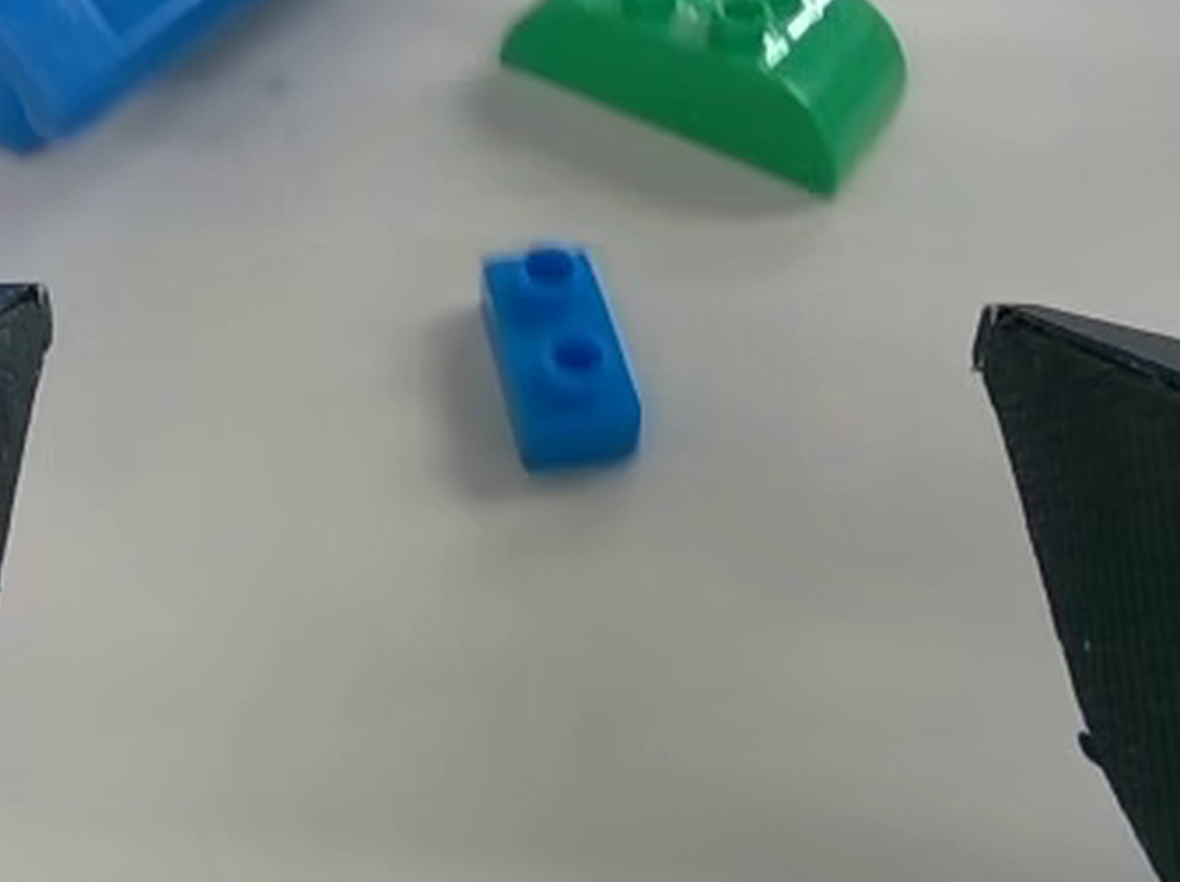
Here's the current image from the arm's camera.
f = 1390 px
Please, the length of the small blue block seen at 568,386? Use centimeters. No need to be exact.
3cm
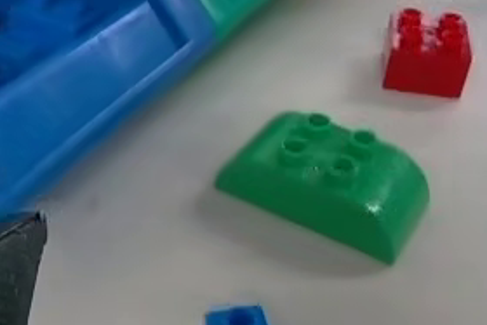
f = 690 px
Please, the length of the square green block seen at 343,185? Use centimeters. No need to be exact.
6cm
